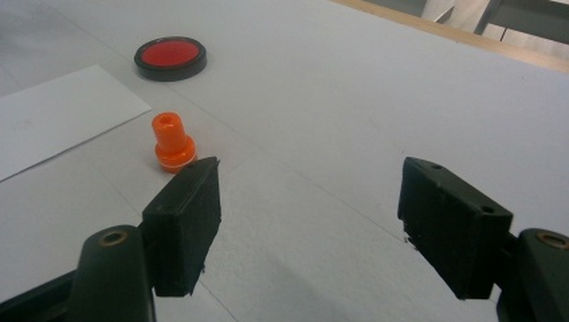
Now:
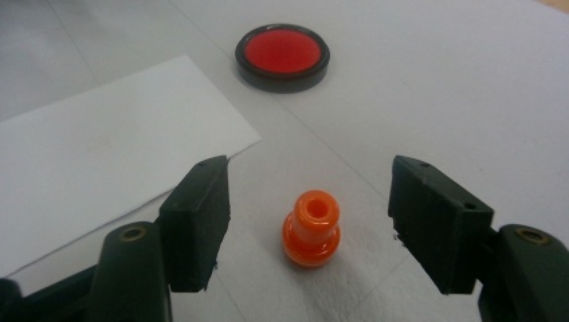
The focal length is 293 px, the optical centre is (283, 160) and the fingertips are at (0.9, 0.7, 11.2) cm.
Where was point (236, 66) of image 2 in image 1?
[136, 67]
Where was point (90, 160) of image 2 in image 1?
[15, 134]
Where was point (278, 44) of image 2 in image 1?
[167, 50]
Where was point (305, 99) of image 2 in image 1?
[189, 83]
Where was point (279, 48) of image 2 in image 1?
[168, 52]
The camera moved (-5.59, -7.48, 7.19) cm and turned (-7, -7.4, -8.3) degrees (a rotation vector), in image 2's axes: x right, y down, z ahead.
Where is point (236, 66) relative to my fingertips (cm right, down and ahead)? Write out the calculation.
Match in image 1: (136, 67)
Lens distortion: small
With the camera's turn undone = (136, 67) rotated by (7, 7.4, 8.3) degrees = (192, 14)
Parallax in y = 14 - 66 = -52 px
Pixels from centre = 14 - 160 = -146 px
Depth = (focal length × move down - pixels from centre × move ahead) / parallax = (293 × (-7.48) - (-146) × 7.19) / (-52) = (-2191.64 - (-1049.74)) / (-52) = -1141.9 / (-52) = 22.0 cm
Right of the camera = (x - centre x) × depth / focal length = (236 - 283) × 22.0 / 293 = -3.5 cm
Down from the camera = (y - centre y) × depth / focal length = (66 - 160) × 22.0 / 293 = -7.1 cm
Offset = (right, down, depth) - fingertips = (-3.5, -7.1, 22.0) - (0.9, 0.7, 11.2) = (-4.4, -7.8, 10.8) cm
Is that point where the fingertips would close? no
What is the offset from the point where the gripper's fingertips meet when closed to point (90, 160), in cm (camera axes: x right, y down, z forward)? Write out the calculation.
Match in image 1: (15, 134)
Lens distortion: small
With the camera's turn undone = (15, 134) rotated by (7, 7.4, 8.3) degrees = (80, 69)
Parallax in y = 69 - 160 = -91 px
Pixels from centre = 69 - 160 = -91 px
Depth = (focal length × move down - pixels from centre × move ahead) / parallax = (293 × (-7.48) - (-91) × 7.19) / (-91) = (-2191.64 - (-654.29)) / (-91) = -1537.35 / (-91) = 16.9 cm
Right of the camera ≈ -11.3 cm
Down from the camera ≈ 0.0 cm
Offset = (right, down, depth) - fingertips = (-11.3, 0.0, 16.9) - (0.9, 0.7, 11.2) = (-12.2, -0.7, 5.7) cm
Is that point where the fingertips would close? no
